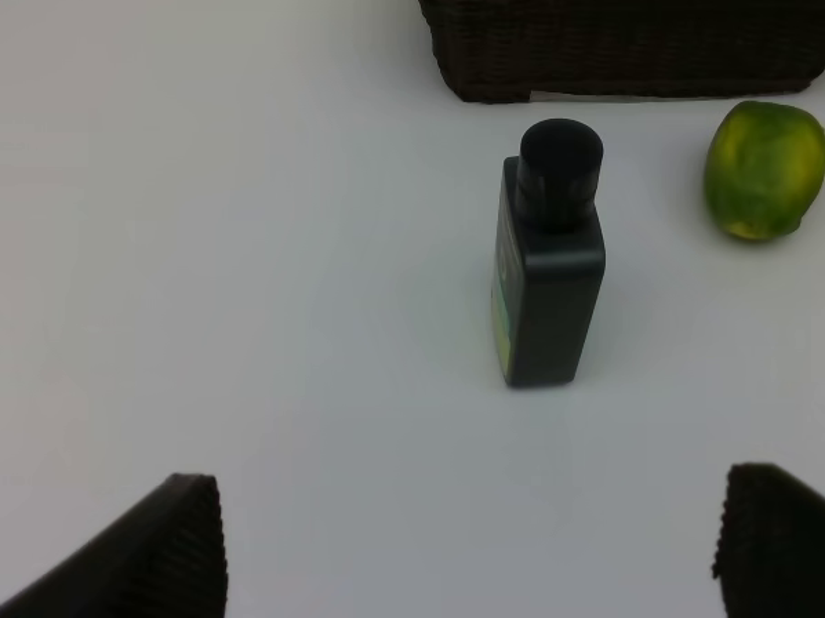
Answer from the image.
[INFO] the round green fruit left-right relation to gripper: Right.
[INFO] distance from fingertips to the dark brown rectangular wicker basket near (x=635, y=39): 41.4cm.
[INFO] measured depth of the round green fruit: 43.4cm.
